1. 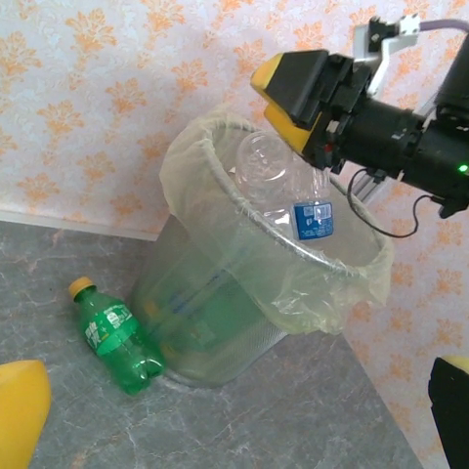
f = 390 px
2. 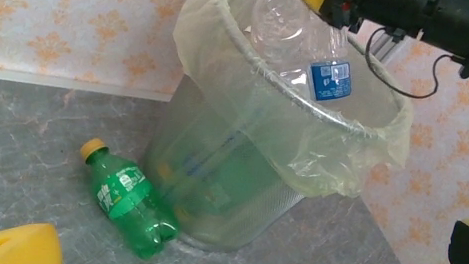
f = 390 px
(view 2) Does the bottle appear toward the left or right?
left
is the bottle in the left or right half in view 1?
left
